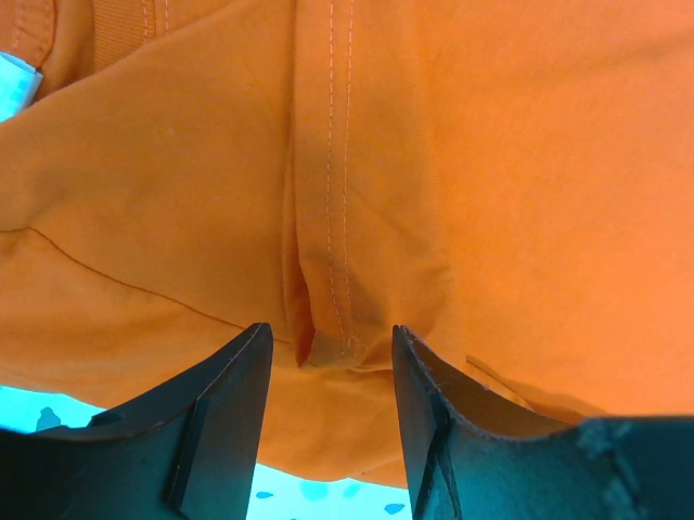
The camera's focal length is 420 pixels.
From the tips of the fingers, how far is it to the orange cloth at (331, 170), in m? Reply in plain English.
roughly 0.057 m
